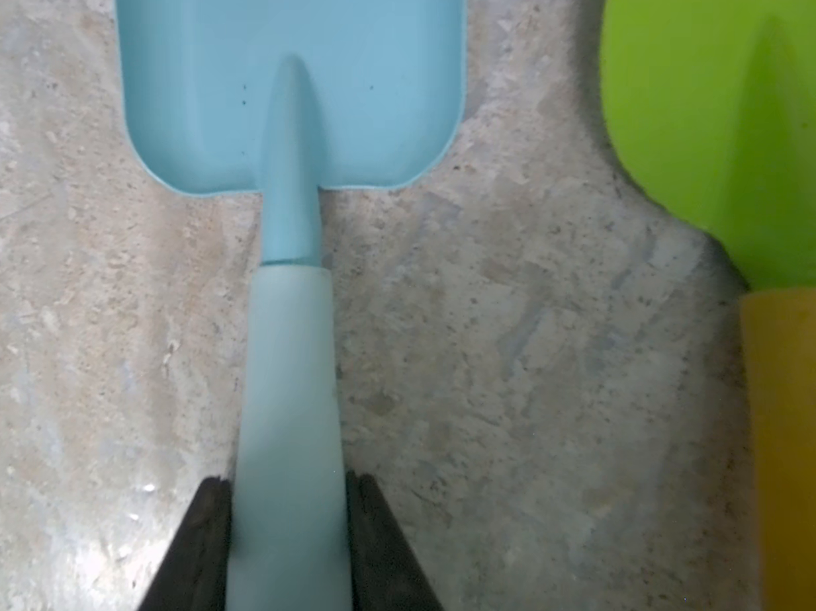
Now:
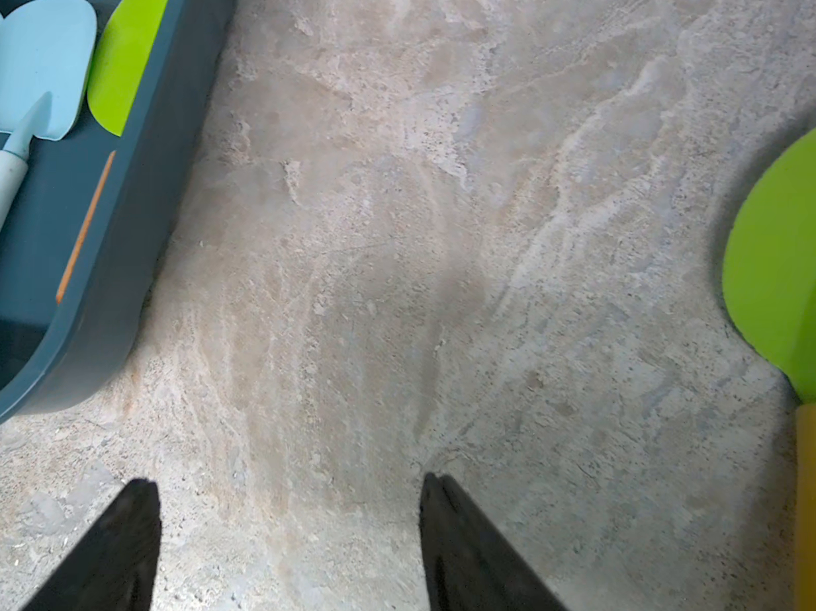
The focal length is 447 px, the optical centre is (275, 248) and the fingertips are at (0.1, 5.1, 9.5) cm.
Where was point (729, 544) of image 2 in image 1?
[652, 549]
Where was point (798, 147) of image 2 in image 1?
out of view
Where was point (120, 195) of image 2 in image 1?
out of view
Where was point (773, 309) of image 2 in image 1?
[691, 132]
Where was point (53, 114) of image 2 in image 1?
out of view
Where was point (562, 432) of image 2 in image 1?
[383, 444]
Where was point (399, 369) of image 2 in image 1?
[114, 414]
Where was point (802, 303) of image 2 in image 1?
[734, 100]
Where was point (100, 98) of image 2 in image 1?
out of view
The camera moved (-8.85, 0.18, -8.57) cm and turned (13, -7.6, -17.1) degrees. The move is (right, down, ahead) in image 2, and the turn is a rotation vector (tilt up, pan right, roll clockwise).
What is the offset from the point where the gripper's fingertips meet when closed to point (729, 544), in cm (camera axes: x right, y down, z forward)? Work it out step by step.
Match in image 1: (652, 549)
Lens distortion: small
Without the rotation = (652, 549) rotated by (-13, 7.6, 17.1) degrees = (719, 957)
Shift in y = 957 − 544 = 413 px
Pixels from centre = 957 − 248 = 709 px
Depth = (focal length × move down − pixels from centre × move ahead) / shift = (447 × 0.18 − 709 × (-8.57)) / 413 = (80.46 − (-6076.13)) / 413 = 6156.59 / 413 = 14.9 cm
Right of the camera ≈ 15.2 cm
Down from the camera ≈ 9.3 cm
Offset = (right, down, depth) − fingertips = (15.2, 9.3, 14.9) − (0.1, 5.1, 9.5) = (15.1, 4.2, 5.4) cm
Between the fingers? no
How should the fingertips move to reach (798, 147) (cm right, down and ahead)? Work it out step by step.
Match in image 1: out of view, so can't triangulate
Estimated depth ≈ 16.8 cm
Right of the camera ≈ 19.8 cm
Down from the camera ≈ -3.6 cm
Offset = (right, down, depth) − fingertips = (19.8, -3.6, 16.8) − (0.1, 5.1, 9.5) = (19.7, -8.7, 7.3) cm
Between the fingers? no
